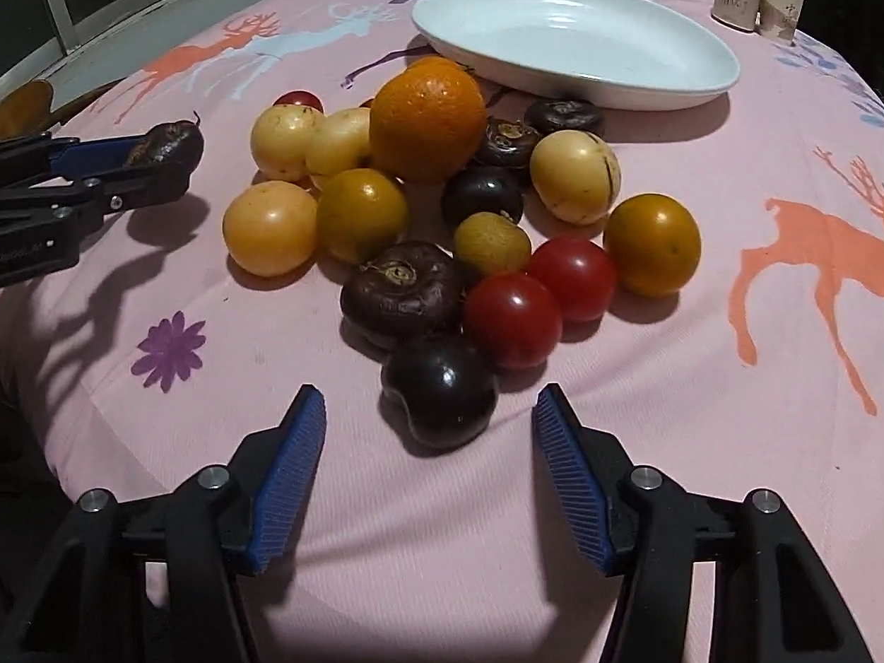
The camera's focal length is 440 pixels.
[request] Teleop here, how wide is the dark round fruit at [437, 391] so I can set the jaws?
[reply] 1.1 in
